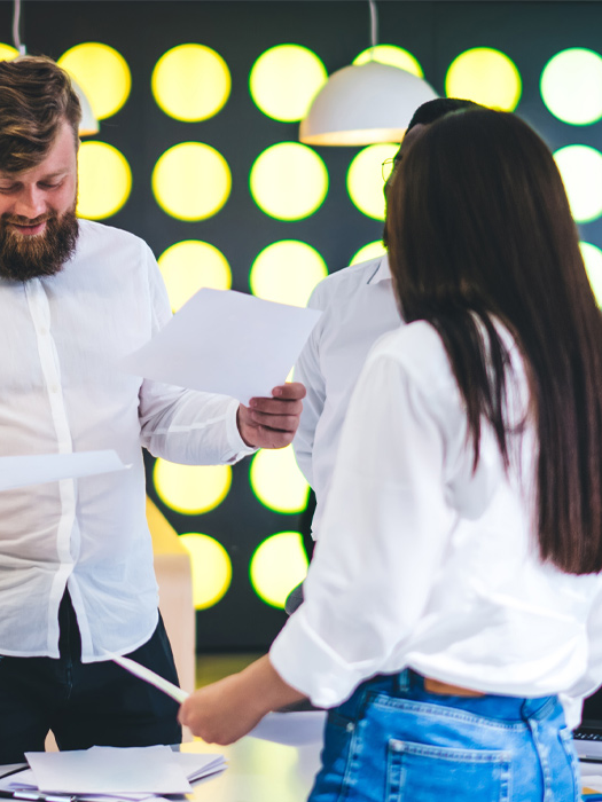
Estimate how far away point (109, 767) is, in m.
1.693
